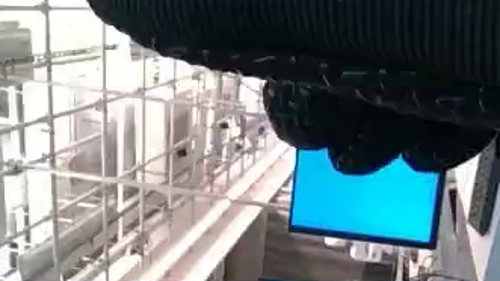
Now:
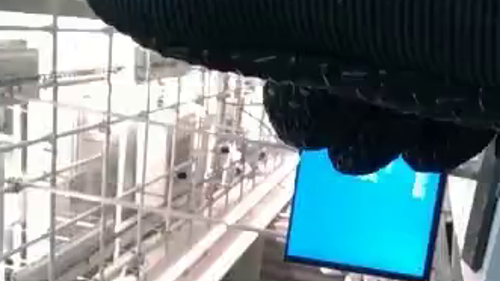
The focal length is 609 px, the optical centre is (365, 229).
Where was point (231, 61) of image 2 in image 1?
on the gripper
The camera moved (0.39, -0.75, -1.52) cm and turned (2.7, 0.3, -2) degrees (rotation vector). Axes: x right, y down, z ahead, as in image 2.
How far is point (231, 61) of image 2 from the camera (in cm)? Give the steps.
Match in image 1: it moves with the camera, so can't triangulate
Depth by eye ~ 8.0 cm
